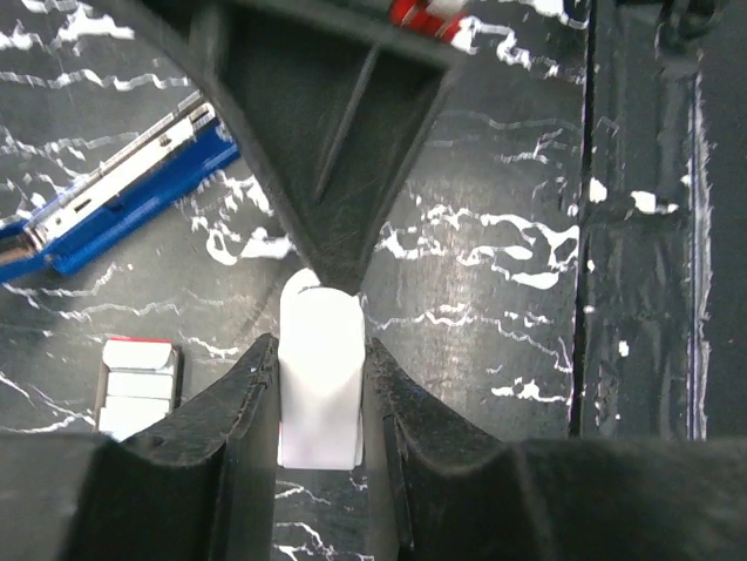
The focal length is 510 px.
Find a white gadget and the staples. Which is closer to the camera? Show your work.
White gadget: at (320, 393), depth ≈ 12.9 cm
Staples: at (135, 398), depth ≈ 27.2 cm
Depths: 12.9 < 27.2
Closer to the camera: white gadget
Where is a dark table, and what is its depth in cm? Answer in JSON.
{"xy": [498, 353], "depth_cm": 28.5}
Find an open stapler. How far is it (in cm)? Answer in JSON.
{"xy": [135, 189], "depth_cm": 27.6}
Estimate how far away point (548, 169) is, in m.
0.303
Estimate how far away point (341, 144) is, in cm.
14.0
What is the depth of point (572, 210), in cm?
29.9
